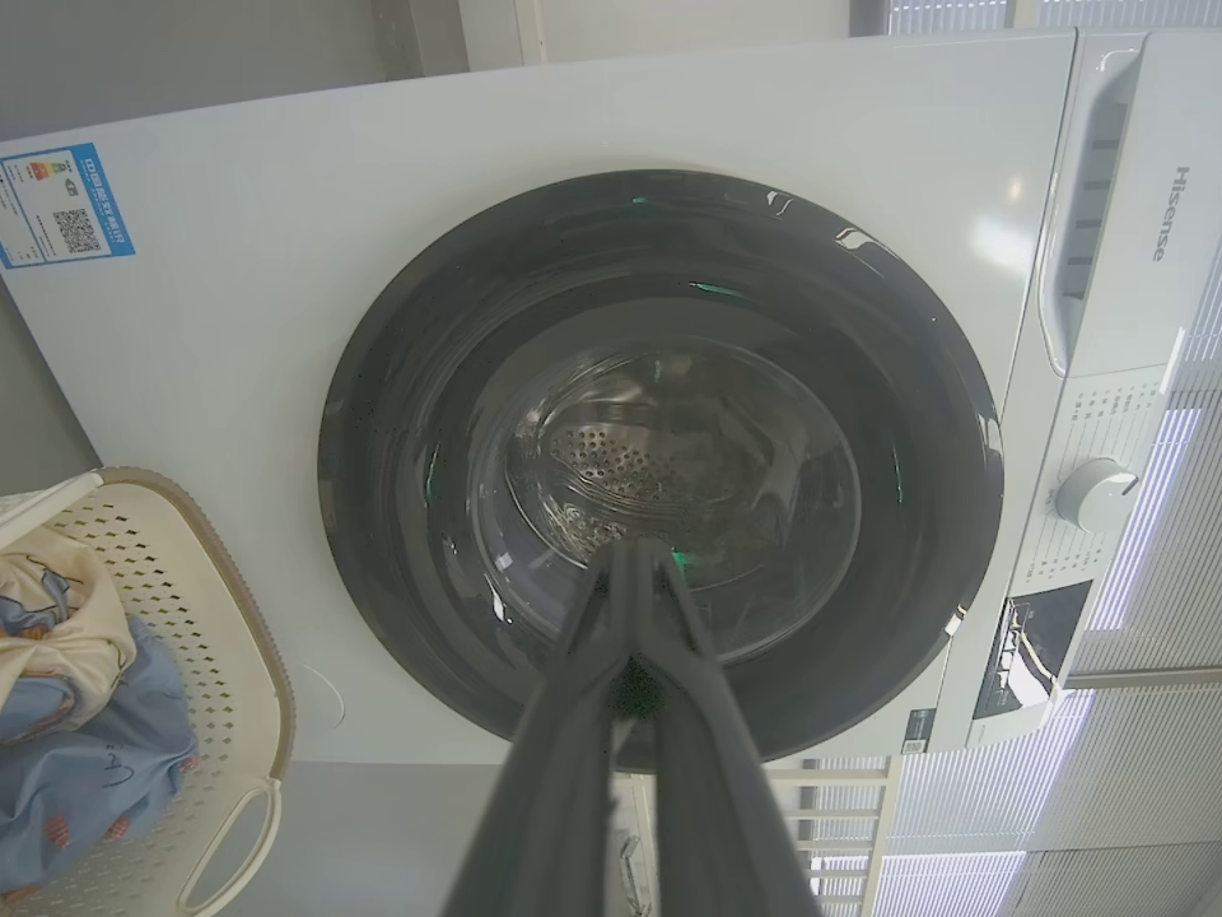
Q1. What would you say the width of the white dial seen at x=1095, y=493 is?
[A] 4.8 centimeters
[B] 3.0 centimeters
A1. A

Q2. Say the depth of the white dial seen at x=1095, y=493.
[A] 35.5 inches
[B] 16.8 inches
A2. B

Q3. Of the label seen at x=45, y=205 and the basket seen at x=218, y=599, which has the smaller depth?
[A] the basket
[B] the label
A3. B

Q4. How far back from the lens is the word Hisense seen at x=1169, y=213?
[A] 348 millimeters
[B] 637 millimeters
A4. A

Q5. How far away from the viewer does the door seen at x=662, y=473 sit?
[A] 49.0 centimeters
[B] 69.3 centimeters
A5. A

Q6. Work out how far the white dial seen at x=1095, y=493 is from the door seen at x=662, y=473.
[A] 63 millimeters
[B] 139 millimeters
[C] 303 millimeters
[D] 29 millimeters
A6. C

